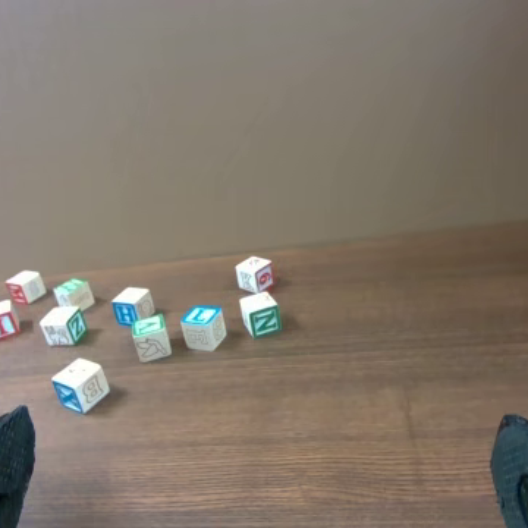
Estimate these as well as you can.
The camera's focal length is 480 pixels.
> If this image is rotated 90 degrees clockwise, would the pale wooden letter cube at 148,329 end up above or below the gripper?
Above.
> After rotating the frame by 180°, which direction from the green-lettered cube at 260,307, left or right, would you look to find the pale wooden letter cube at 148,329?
Right.
